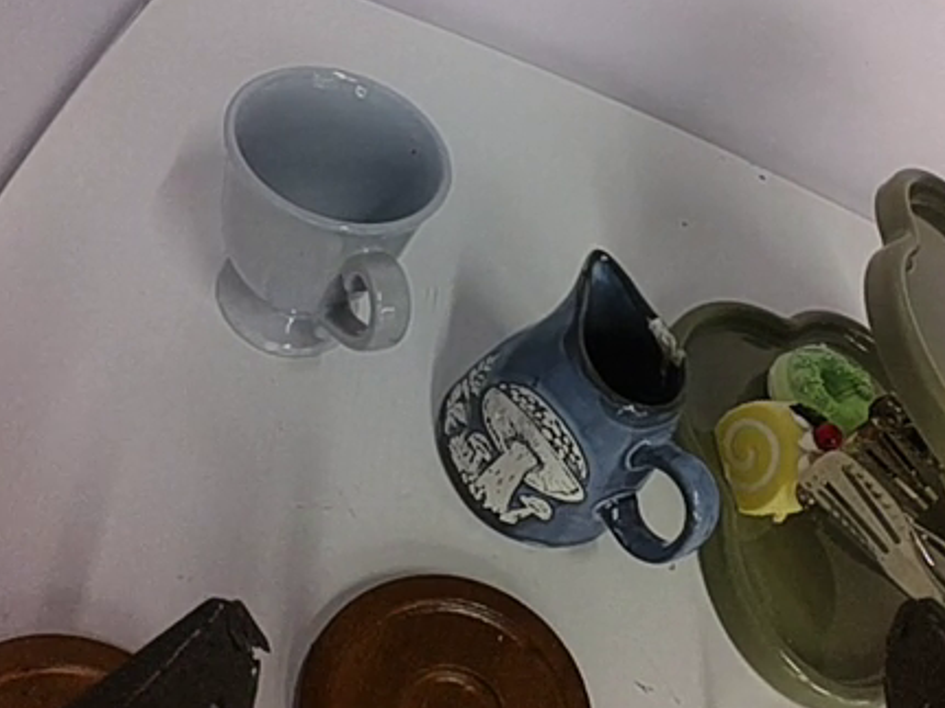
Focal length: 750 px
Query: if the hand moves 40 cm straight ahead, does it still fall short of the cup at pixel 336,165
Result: No
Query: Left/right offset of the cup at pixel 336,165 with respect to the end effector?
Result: Left 0.100 m
